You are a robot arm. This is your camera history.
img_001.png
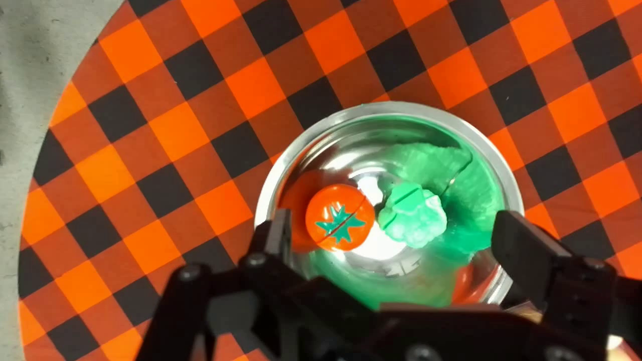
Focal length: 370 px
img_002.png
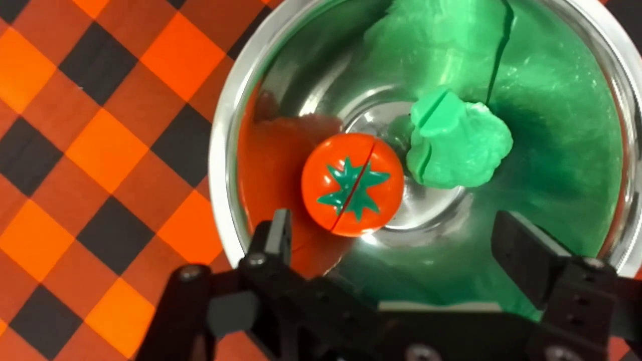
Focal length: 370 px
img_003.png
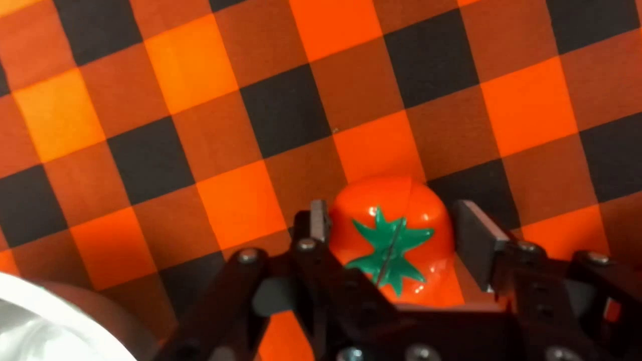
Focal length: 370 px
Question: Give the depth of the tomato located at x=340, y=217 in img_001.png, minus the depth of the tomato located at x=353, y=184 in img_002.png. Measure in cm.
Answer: 11.0

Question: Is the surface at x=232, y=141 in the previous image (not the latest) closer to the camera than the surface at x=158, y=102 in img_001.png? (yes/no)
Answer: yes

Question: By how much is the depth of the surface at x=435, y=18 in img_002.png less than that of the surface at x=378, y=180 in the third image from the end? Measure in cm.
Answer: 15.4

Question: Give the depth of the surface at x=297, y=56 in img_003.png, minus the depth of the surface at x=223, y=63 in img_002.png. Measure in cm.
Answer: -4.3

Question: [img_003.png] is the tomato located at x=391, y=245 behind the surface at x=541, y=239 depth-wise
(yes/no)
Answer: no

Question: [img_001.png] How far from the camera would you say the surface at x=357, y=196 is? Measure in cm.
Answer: 31.7

